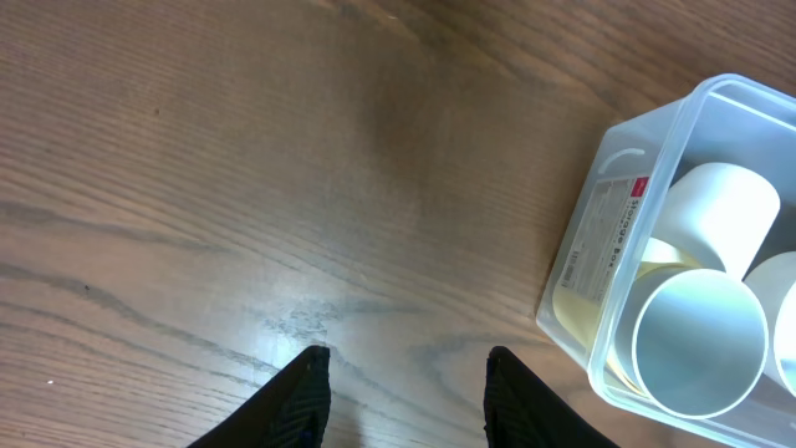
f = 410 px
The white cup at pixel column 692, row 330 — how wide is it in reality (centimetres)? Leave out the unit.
7.7

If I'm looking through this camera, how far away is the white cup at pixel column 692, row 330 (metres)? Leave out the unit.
0.220

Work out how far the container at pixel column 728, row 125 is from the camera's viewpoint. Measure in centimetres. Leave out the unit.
23.3

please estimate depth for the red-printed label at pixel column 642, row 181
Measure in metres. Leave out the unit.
0.222

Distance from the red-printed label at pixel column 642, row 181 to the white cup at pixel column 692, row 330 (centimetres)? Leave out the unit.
8.6

